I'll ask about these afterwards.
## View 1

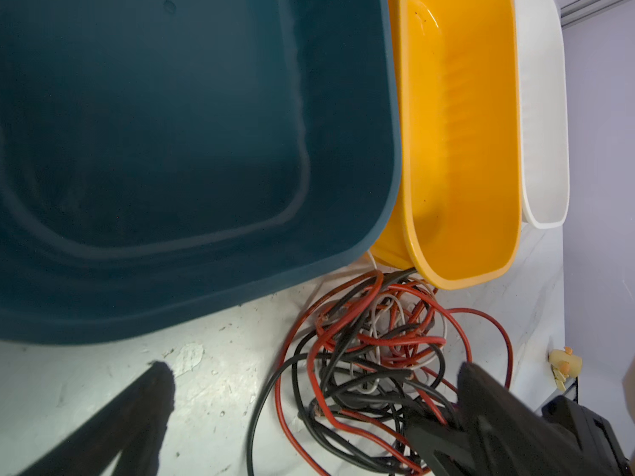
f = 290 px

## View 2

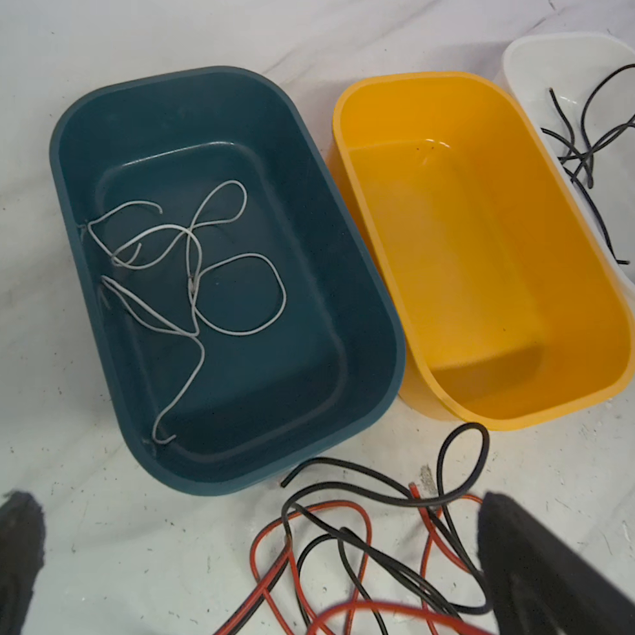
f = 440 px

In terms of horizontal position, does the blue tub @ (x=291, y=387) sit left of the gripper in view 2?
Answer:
No.
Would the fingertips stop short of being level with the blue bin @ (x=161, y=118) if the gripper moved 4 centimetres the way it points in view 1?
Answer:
Yes.
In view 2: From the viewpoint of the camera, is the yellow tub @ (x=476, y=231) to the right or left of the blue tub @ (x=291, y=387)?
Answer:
Right.
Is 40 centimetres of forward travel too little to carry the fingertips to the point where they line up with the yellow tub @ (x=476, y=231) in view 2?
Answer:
No.
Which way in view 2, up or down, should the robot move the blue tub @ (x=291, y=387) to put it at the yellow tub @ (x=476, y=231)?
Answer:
Up.
